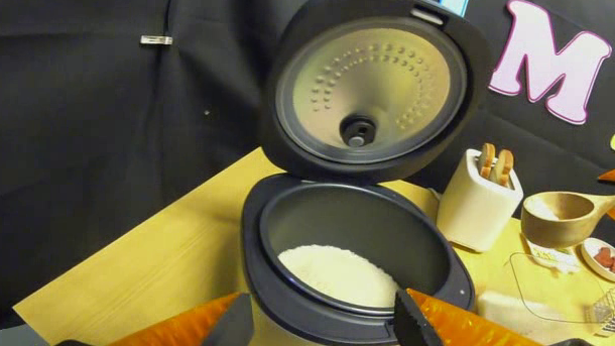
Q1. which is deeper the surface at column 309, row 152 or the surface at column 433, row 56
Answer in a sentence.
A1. As for the surface at column 309, row 152 and the surface at column 433, row 56, the farther away is the surface at column 309, row 152.

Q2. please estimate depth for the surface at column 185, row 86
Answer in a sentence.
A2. The estimated depth of the surface at column 185, row 86 from the camera is 88.2cm.

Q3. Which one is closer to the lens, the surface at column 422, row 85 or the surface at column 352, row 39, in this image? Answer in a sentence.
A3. In the comparison between the surface at column 422, row 85 and the surface at column 352, row 39, the closer to the camera is the surface at column 352, row 39.

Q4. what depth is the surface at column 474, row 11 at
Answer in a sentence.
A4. Measured from the camera, the surface at column 474, row 11 is 66.3cm away.

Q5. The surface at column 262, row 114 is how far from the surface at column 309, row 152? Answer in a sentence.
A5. Taking depth into account, the surface at column 309, row 152 and the surface at column 262, row 114 are 8.3cm apart.

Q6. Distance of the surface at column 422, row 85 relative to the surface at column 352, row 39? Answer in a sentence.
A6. The vector from the surface at column 352, row 39 to the surface at column 422, row 85 has a length of 10.2cm.

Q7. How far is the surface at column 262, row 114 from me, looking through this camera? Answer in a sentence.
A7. In this image, the depth of the surface at column 262, row 114 is roughly 32.6cm.

